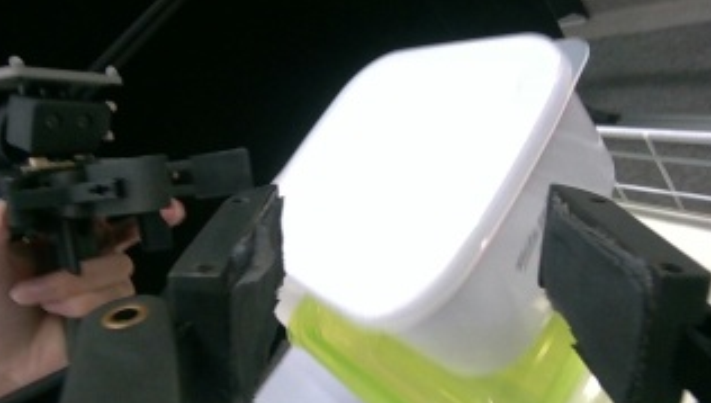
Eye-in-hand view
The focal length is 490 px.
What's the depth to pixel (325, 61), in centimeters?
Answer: 130.0 cm
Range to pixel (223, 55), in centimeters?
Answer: 116.6 cm
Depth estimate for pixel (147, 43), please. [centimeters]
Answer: 108.0 cm
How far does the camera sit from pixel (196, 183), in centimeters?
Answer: 27.6 cm
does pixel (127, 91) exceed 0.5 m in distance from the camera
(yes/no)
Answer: Yes
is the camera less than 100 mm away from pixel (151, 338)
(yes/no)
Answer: Yes
